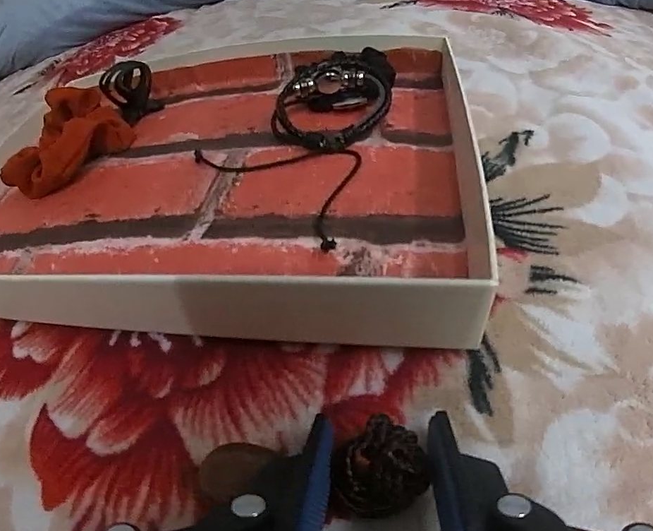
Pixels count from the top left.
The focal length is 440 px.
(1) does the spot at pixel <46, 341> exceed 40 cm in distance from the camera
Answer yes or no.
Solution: No
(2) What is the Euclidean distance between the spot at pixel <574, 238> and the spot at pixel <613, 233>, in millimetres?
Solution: Roughly 22 mm
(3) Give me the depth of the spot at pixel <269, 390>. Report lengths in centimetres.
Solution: Roughly 14.1 cm
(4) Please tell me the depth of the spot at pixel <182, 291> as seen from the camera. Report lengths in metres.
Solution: Roughly 0.133 m
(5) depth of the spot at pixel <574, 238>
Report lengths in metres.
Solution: Roughly 0.169 m
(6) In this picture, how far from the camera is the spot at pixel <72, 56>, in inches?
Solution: Roughly 22.6 in
